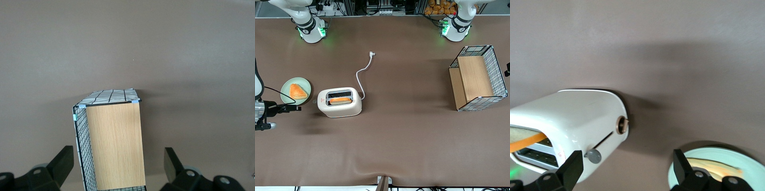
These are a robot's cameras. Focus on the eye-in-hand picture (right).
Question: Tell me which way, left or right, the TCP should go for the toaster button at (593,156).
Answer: It's left for the toaster button at (593,156).

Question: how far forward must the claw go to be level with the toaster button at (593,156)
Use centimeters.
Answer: Estimated 6.9 centimeters.

